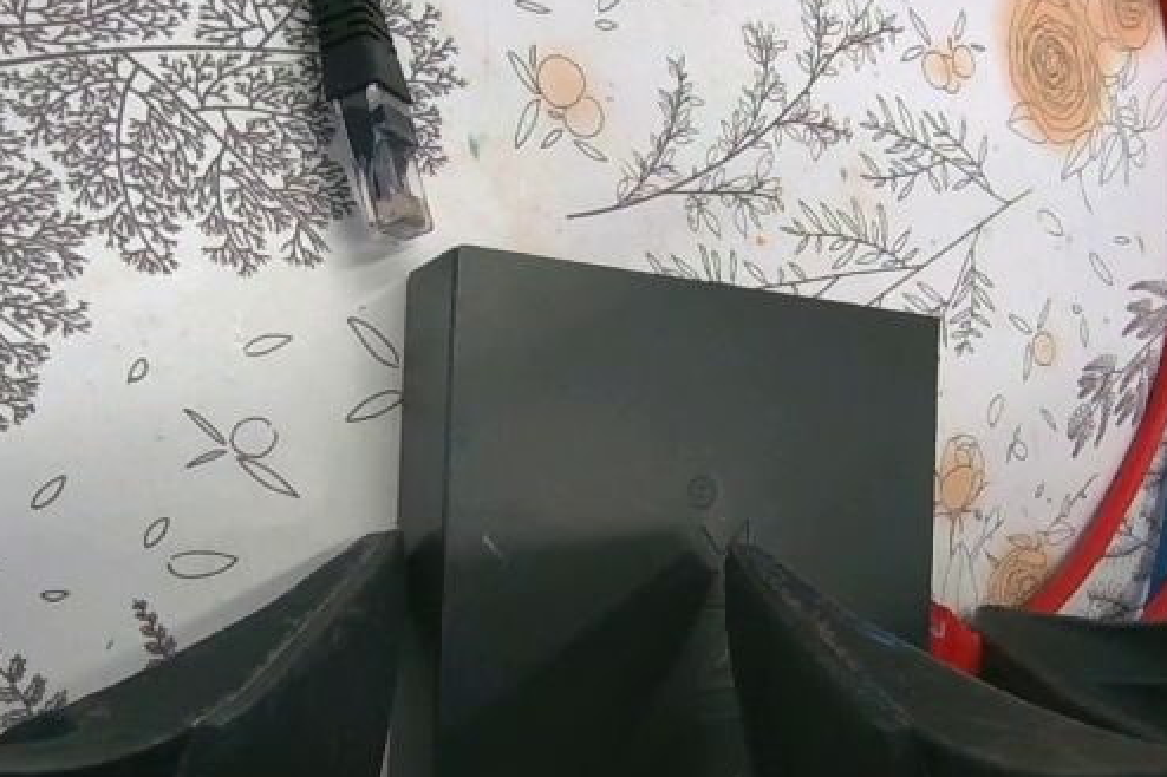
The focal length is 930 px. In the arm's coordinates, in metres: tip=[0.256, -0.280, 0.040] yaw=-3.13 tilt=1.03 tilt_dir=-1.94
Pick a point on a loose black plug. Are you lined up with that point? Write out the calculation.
Loose black plug: at (376, 154)
Where the gripper would land if lowered vertically: (566, 562)
Error right in the image ≈ -0.030 m
Error up in the image ≈ 0.062 m
Image right, in the arm's axes = (cos(yaw), sin(yaw)) = (cos(-3.13), sin(-3.13)) = (-1.000, -0.012)
Image up, in the arm's axes = (-sin(yaw), cos(yaw)) = (0.012, -1.000)
Move = error right × image right + error up × image up = -0.030 × (-1.000, -0.012) + 0.062 × (0.012, -1.000) = (0.031, -0.062) m
New position = tip + move = (0.256, -0.280) + (0.031, -0.062) = (0.287, -0.342) m
Distance to move = √(0.031² + (-0.062)²) = 0.069 m
Lined up (within 0.02 m)? 0.069 ≥ 0.02, so no
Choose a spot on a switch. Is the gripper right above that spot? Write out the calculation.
Switch: at (665, 419)
Where the gripper would land if lowered vertically: (566, 562)
Error right in the image ≈ 0.015 m
Error up in the image ≈ 0.024 m
Image right, in the arm's axes = (cos(yaw), sin(yaw)) = (cos(-3.13), sin(-3.13)) = (-1.000, -0.012)
Image up, in the arm's axes = (-sin(yaw), cos(yaw)) = (0.012, -1.000)
Move = error right × image right + error up × image up = 0.015 × (-1.000, -0.012) + 0.024 × (0.012, -1.000) = (-0.015, -0.024) m
New position = tip + move = (0.256, -0.280) + (-0.015, -0.024) = (0.241, -0.304) m
Distance to move = √((-0.015)² + (-0.024)²) = 0.028 m
Lined up (within 0.02 m)? 0.028 ≥ 0.02, so no
